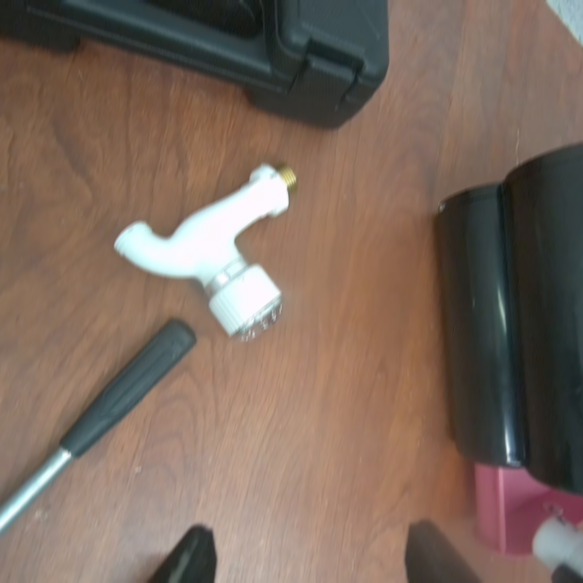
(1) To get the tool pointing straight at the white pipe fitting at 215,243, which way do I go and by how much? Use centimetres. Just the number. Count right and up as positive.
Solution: -5.4, +3.8
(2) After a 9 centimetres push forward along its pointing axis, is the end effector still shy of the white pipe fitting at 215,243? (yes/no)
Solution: Yes.
